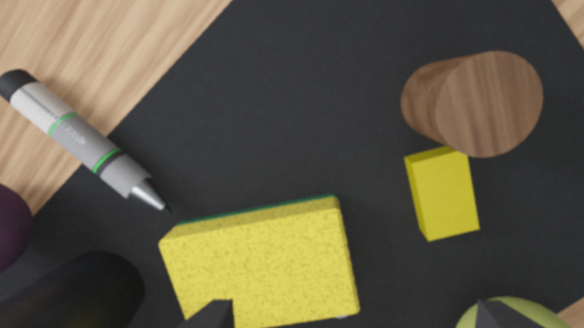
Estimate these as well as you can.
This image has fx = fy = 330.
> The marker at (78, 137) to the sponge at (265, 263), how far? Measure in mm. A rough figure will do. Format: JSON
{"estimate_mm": 120}
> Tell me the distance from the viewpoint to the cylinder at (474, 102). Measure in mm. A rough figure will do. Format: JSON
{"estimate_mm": 122}
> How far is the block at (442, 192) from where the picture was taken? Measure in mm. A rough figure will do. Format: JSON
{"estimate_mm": 171}
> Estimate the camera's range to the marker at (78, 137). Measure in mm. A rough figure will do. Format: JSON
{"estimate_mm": 180}
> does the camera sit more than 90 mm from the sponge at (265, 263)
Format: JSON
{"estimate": true}
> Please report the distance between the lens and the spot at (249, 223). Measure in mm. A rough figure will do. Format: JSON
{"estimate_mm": 175}
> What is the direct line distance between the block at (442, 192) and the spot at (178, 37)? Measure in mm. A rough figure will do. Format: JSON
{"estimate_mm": 165}
